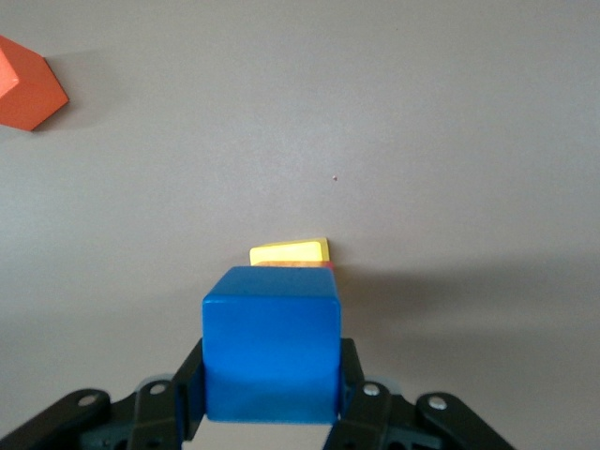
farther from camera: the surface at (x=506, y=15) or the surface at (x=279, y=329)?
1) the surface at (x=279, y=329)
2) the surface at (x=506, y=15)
2)
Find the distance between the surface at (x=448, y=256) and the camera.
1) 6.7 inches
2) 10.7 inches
2)
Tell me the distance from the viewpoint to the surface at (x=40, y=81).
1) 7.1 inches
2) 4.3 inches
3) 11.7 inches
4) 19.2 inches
3)
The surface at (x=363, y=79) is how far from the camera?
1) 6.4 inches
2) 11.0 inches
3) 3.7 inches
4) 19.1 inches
2)
